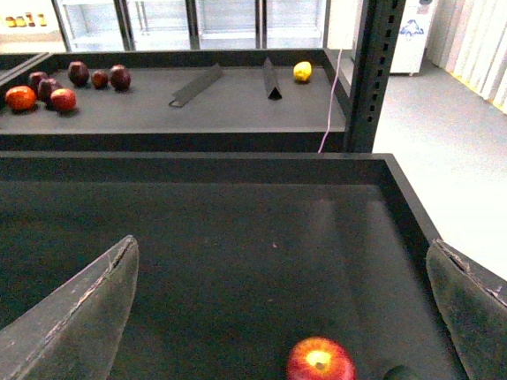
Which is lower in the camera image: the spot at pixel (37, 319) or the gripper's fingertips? the spot at pixel (37, 319)
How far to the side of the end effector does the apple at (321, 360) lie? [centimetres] 7.1 centimetres to the right
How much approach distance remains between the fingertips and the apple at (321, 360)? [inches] around 6.6 inches
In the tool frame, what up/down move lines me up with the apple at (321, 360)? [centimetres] 32.4 centimetres down
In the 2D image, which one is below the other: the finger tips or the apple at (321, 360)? the apple at (321, 360)
